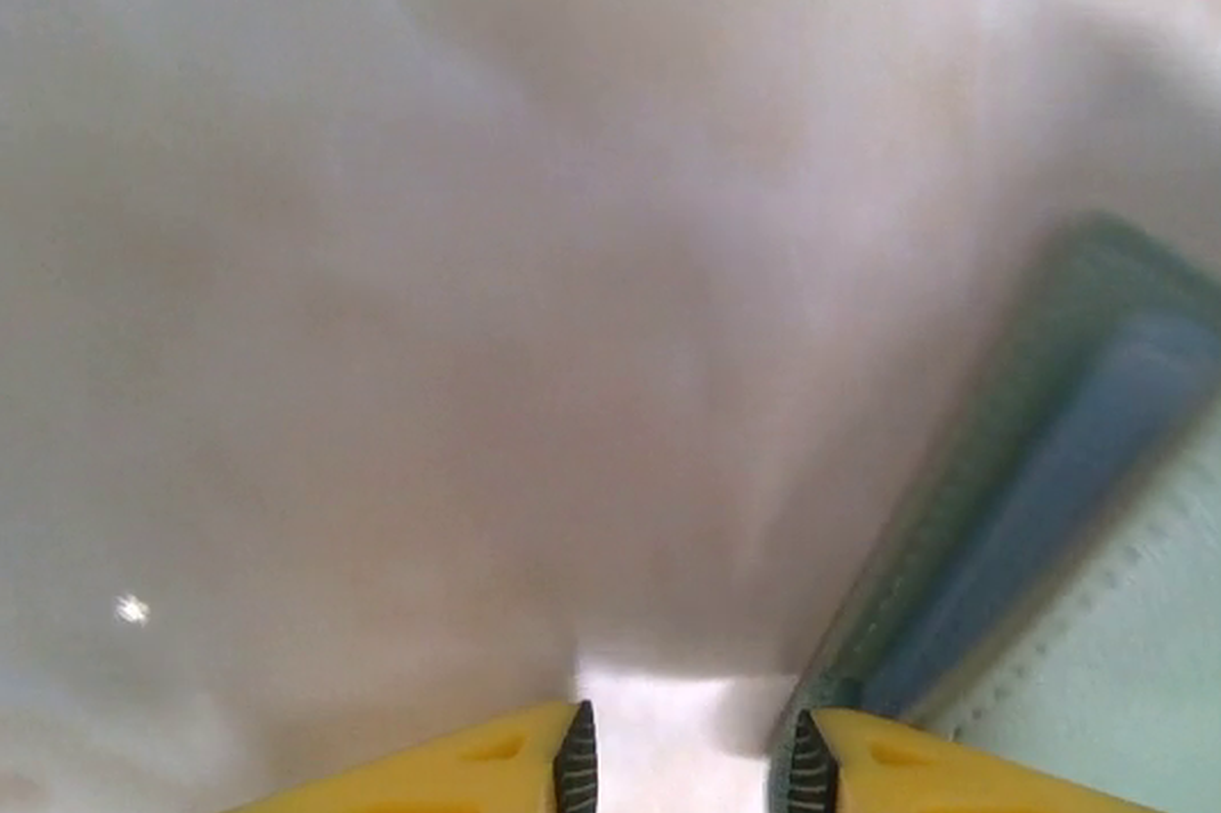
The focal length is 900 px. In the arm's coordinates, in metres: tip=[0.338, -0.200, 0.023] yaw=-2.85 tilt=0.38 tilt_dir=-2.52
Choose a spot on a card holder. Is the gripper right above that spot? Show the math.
Card holder: pixel (1201, 674)
Spot straight below the gripper: (674, 704)
Error right in the image ~ 0.050 m
Error up in the image ~ 0.007 m
Image right, in the arm's axes = (cos(yaw), sin(yaw)) = (cos(-2.85), sin(-2.85)) = (-0.958, -0.287)
Image up, in the arm's axes = (-sin(yaw), cos(yaw)) = (0.287, -0.958)
Move = error right * image right + error up * image up = 0.050 * (-0.958, -0.287) + 0.007 * (0.287, -0.958) = (-0.046, -0.021) m
New position = tip + move = (0.338, -0.200) + (-0.046, -0.021) = (0.292, -0.221) m
Length of the move = sqrt((-0.046)**2 + (-0.021)**2) = 0.051 m
Lined up (within 0.02 m)? 0.051 >= 0.02, so no
